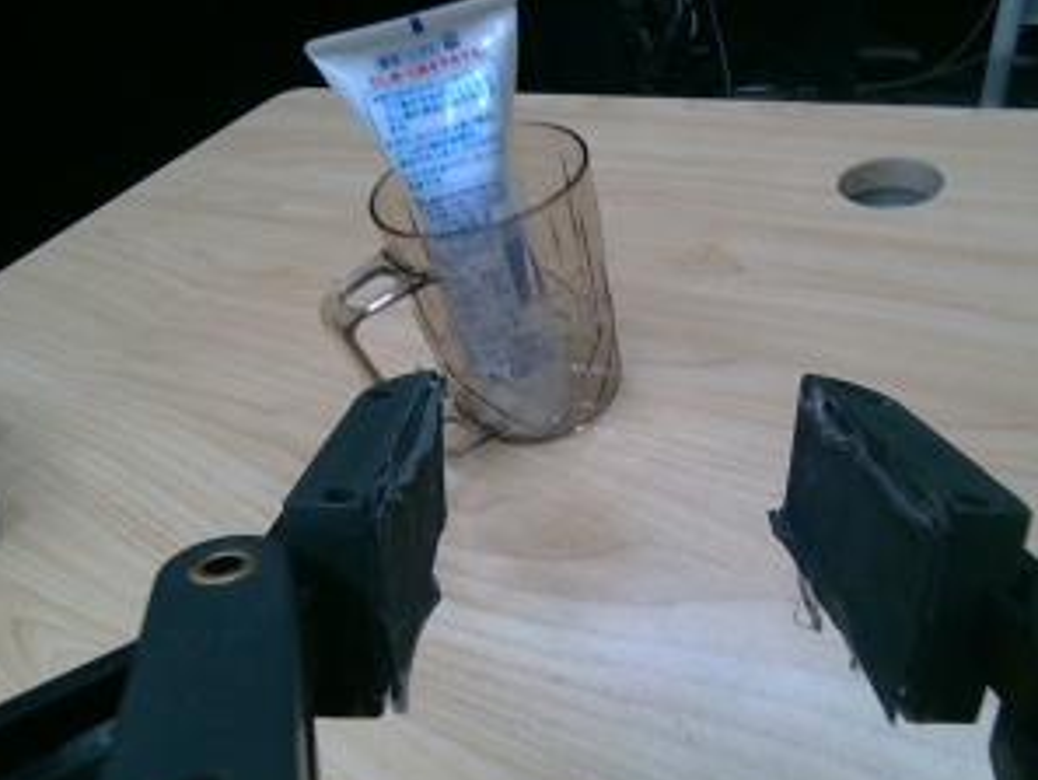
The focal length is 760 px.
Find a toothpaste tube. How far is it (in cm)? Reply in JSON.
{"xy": [417, 68], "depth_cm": 22.5}
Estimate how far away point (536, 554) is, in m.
0.26
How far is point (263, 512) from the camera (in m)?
0.31
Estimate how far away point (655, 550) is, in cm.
25.5
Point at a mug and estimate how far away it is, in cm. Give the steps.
Location: (501, 281)
Edge pixels: (322, 311), (602, 271)
Span in pixels = sqrt((602 - 322)^2 + (311 - 271)^2) = 283 px
Actual span: about 9.6 cm
Distance from the camera = focal length * actual span / span in pixels = 760 * 9.6 / 283 = 25.8 cm
